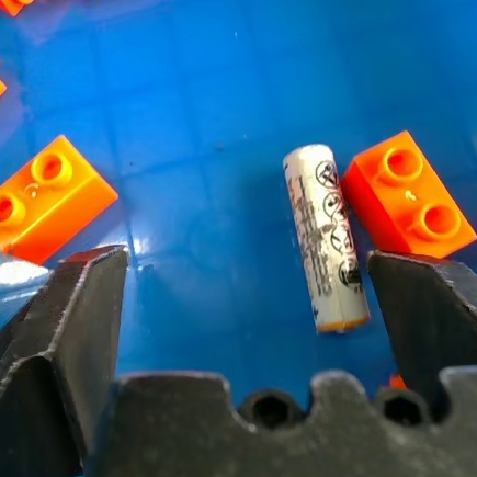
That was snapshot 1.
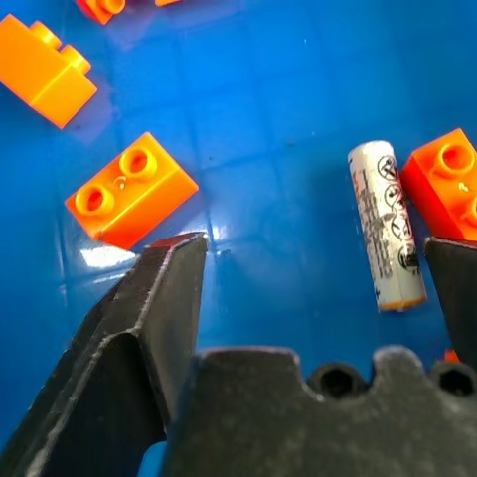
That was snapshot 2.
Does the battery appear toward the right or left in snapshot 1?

right

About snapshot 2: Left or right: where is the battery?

right

